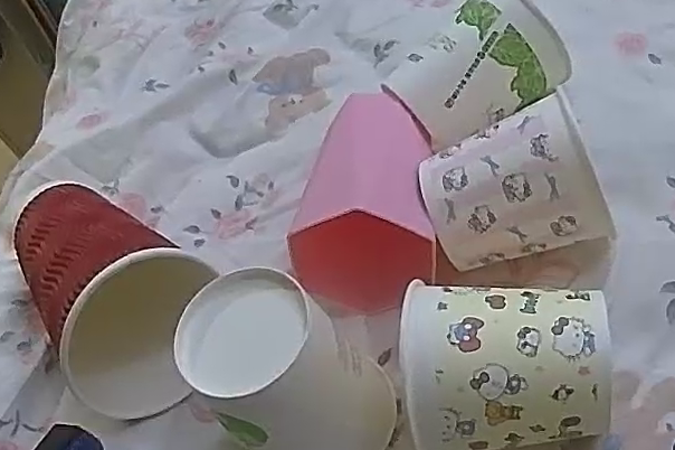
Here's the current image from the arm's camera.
### In camera depth, does carrying the cartoon cup at pixel (498, 57) to the cartoon-print cup at pixel (498, 366) take it farther from the lens or closer to the lens?
closer

### If the fingers spread to 100 mm, is the cartoon-print cup at pixel (498, 366) too wide for them? Yes or no?
no

### Compared with the cartoon cup at pixel (498, 57), is the cartoon-print cup at pixel (498, 366) down or up in the picture?
down

### Tell me which way the cartoon-print cup at pixel (498, 366) should move sideways to be centred in the frame.
left

